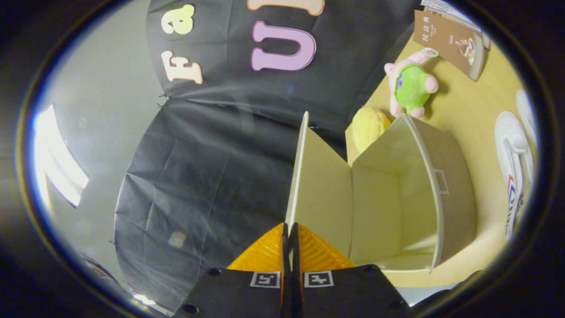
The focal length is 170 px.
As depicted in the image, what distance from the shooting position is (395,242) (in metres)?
0.266

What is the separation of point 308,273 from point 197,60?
107.9 cm

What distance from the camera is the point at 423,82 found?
0.234m

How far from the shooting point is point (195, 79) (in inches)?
33.57

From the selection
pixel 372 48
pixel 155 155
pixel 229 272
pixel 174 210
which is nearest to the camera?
pixel 229 272

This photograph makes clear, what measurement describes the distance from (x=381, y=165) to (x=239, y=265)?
37.0cm

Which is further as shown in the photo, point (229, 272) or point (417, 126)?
point (417, 126)

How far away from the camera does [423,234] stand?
220 millimetres

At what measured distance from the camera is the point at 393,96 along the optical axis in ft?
1.181

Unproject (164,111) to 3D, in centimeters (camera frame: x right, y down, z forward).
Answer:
(-85.7, -39.1, 96.9)

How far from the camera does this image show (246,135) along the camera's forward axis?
0.954 m

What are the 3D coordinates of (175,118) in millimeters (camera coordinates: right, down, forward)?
(-718, -307, 947)

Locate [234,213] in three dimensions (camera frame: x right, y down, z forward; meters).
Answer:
(-0.227, 0.289, 0.733)

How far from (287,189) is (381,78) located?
782mm

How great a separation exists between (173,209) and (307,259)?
0.848m

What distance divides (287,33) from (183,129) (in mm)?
838

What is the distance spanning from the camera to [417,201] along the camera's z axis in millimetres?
275

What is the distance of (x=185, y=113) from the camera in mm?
972

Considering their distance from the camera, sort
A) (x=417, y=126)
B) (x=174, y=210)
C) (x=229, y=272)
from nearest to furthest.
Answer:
(x=229, y=272) < (x=417, y=126) < (x=174, y=210)

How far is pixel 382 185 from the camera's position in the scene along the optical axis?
337mm

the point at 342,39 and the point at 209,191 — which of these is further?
the point at 209,191

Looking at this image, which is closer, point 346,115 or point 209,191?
point 209,191

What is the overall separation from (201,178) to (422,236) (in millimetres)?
902
